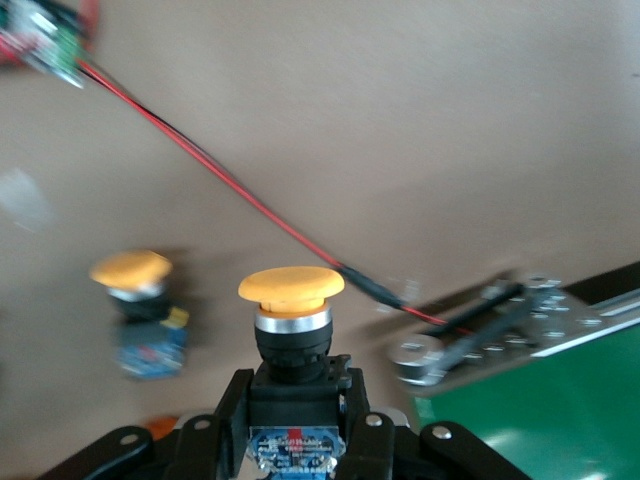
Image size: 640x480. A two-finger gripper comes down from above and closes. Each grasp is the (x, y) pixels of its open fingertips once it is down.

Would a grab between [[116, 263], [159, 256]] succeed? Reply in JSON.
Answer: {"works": false, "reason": "too_narrow"}

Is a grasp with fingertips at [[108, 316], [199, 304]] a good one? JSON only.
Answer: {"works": true}

